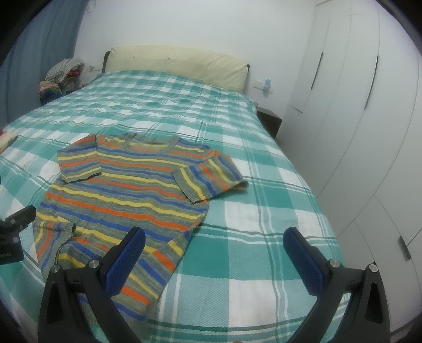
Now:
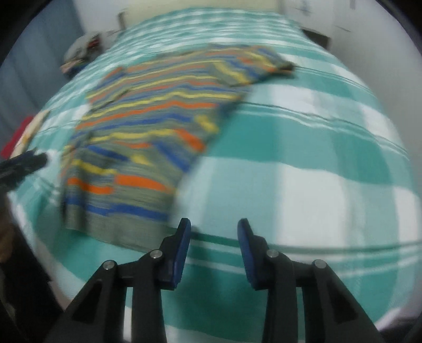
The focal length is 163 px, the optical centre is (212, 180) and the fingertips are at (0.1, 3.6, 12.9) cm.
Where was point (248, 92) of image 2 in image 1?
[206, 211]
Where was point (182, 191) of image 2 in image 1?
[163, 299]
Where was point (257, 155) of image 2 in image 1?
[212, 273]
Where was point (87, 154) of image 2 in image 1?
[74, 250]
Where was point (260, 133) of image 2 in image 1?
[215, 254]
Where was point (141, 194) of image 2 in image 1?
[131, 301]
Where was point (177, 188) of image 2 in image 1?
[159, 298]
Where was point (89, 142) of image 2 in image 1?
[72, 236]
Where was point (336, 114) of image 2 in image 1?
[272, 228]
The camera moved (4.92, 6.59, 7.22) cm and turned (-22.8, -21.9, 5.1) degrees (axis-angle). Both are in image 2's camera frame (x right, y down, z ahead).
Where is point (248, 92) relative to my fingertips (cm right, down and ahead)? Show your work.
Same point in image 1: (206, 211)
Lens distortion: too large to triangulate
Depth by eye ≈ 21.1 cm
Right of the camera ≈ 5.2 cm
Down from the camera ≈ -13.1 cm
Offset = (right, down, depth) - fingertips = (5.2, -13.1, 21.1) - (0.1, 3.6, 12.9) = (5.1, -16.7, 8.2) cm
Would the fingertips close on that exact spot? no
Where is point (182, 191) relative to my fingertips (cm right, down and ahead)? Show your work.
Same point in image 1: (163, 299)
Lens distortion: too large to triangulate
Depth by eye ≈ 14.5 cm
Right of the camera = (x - centre x) × depth / focal length = (182 - 212) × 14.5 / 163 = -2.7 cm
Down from the camera = (y - centre y) × depth / focal length = (191 - 180) × 14.5 / 163 = 1.0 cm
Offset = (right, down, depth) - fingertips = (-2.7, 1.0, 14.5) - (0.1, 3.6, 12.9) = (-2.8, -2.6, 1.6) cm
Would the fingertips close on that exact spot? no
